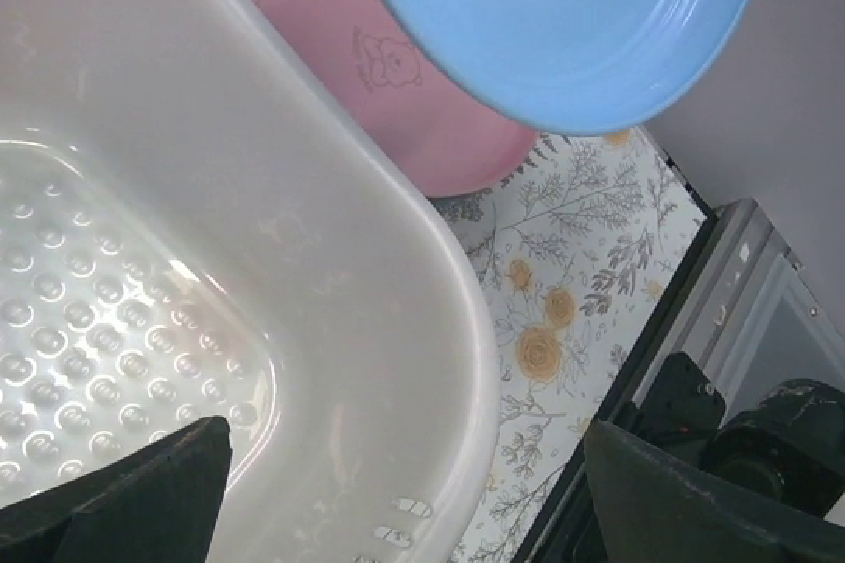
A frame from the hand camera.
(1) Quick one: is the blue plate seen at (587, 59) leftward of the tool tip? Format: JSON
Solution: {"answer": false}
(2) Would you say the pink plate seen at (456, 146) is less than 42 cm from the gripper's fingertips? Format: JSON
Solution: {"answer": true}
(3) What's the approach-axis offset to the blue plate seen at (587, 59) from the fingertips? Give it in centimeters. Format: JSON
Solution: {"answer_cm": 14.5}
